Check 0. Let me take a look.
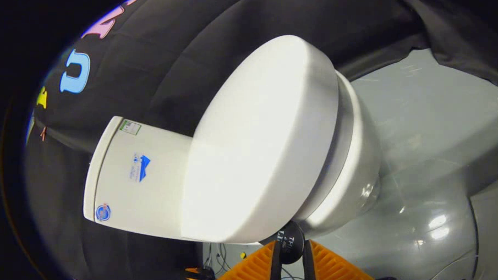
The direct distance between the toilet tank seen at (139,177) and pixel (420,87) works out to 82.1 cm.
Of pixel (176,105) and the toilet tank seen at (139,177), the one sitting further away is pixel (176,105).
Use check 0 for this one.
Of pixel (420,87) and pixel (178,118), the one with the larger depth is pixel (178,118).
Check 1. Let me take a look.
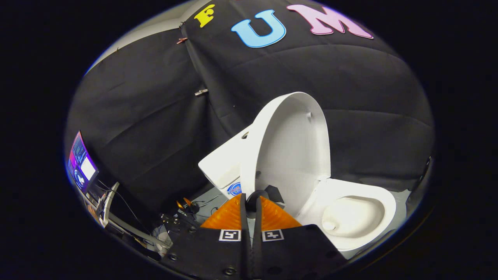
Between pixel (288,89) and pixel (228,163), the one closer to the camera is pixel (228,163).
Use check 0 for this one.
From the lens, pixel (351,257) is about 29.8 cm away.
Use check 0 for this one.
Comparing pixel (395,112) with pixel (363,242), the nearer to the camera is pixel (363,242).
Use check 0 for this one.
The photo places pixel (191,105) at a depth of 75.5 cm.
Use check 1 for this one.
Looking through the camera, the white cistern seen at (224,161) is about 28.5 cm away.
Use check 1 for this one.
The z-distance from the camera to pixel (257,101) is 80.3 cm.
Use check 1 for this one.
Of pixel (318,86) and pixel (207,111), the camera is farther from pixel (207,111).
